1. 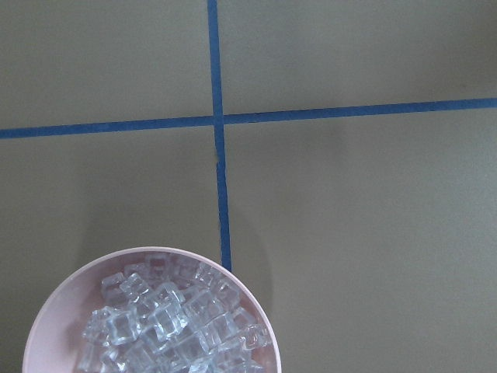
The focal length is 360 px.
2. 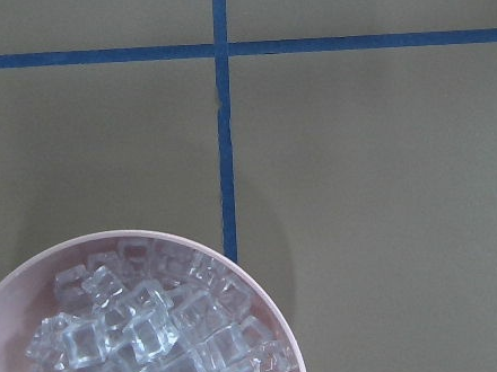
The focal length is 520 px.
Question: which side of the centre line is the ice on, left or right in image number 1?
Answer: Left.

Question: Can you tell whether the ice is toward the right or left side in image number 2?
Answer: Left.

